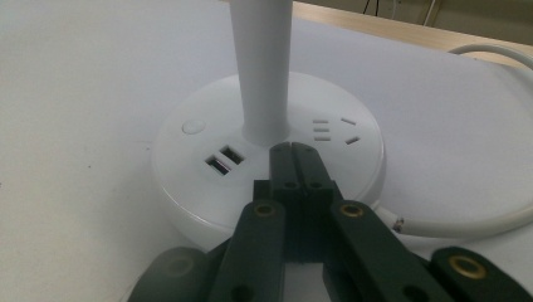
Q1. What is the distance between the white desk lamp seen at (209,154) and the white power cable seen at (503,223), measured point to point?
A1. Around 0.139 m

